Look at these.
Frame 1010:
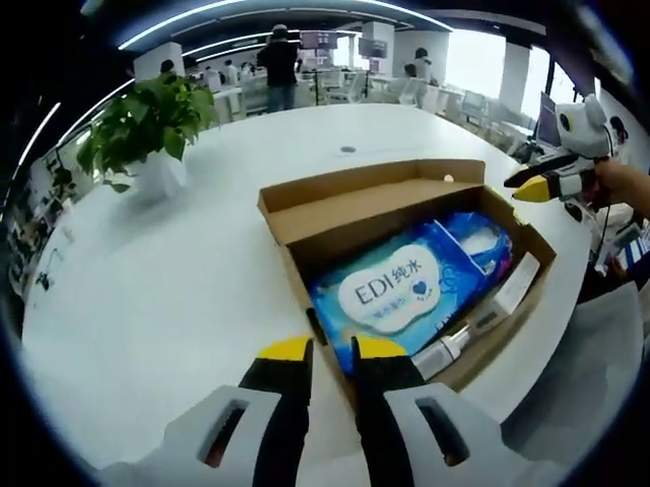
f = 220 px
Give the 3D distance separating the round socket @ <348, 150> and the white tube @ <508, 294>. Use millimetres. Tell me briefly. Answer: Straight line: 466 millimetres.
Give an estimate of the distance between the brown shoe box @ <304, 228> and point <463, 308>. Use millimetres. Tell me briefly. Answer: Estimated: 184 millimetres.
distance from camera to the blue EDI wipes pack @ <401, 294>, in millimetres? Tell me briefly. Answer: Maybe 194 millimetres.
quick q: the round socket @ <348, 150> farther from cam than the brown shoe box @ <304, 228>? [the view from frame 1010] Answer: Yep.
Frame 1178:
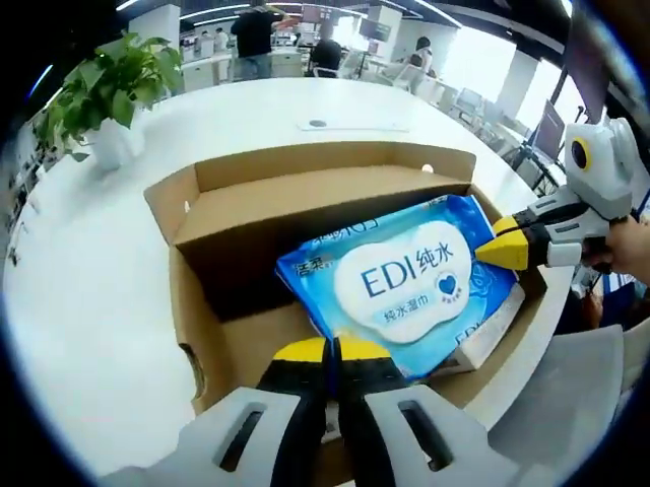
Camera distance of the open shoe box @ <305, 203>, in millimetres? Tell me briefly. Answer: Depth: 149 millimetres.
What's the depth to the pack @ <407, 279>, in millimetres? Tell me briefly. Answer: It's 132 millimetres away.
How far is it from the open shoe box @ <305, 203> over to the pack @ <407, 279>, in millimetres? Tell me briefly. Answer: Best guess: 87 millimetres.
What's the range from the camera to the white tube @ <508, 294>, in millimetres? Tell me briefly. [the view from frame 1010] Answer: It's roughly 158 millimetres from the lens.
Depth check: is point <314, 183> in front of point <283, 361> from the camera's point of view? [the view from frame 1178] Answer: Nope.
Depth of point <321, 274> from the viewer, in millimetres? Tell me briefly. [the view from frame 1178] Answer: Somewhere near 131 millimetres.
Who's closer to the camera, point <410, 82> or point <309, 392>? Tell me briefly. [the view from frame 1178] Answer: It looks like point <309, 392> is nearer.
